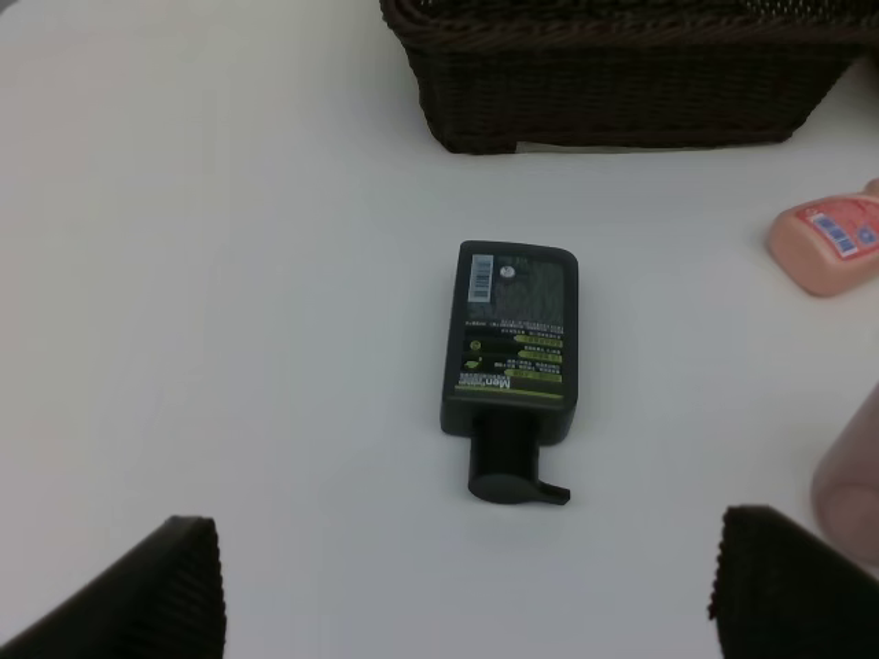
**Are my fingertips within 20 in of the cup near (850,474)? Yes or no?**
Yes.

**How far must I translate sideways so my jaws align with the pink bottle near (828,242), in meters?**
0.201 m right.

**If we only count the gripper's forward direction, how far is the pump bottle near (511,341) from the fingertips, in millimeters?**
269 mm.

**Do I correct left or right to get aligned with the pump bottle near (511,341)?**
Right.

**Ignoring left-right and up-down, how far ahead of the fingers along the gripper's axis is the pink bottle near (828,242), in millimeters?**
326 mm.

